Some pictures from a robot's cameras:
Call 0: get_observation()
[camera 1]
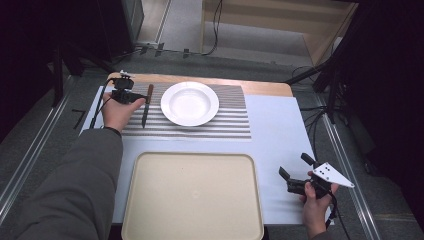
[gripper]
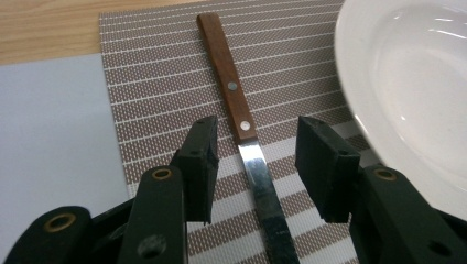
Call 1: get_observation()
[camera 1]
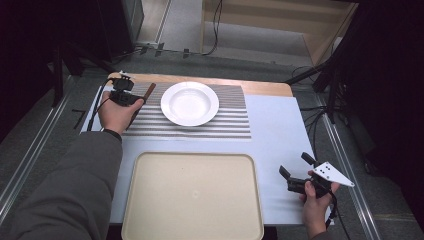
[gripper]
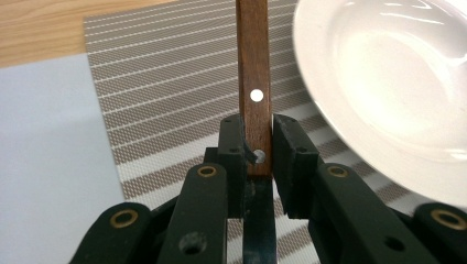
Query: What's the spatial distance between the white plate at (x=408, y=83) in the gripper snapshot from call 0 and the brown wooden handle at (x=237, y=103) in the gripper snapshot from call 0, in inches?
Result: 5.5
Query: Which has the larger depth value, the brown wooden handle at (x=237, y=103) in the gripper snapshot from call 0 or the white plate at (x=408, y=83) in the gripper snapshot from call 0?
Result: white plate
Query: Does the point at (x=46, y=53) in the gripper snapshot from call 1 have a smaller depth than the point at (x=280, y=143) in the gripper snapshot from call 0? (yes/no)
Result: No
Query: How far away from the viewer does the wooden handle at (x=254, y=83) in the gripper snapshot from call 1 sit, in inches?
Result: 3.9
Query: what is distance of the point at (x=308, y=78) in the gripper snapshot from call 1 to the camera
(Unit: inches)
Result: 6.2
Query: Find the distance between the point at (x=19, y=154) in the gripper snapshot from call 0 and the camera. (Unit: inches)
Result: 5.1
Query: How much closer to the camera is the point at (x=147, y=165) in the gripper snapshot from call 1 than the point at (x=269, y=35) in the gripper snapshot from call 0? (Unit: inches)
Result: 1.4
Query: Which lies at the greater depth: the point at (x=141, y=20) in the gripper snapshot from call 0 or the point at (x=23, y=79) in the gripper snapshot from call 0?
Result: point at (x=141, y=20) in the gripper snapshot from call 0
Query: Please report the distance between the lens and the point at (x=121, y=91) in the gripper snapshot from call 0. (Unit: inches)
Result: 6.0
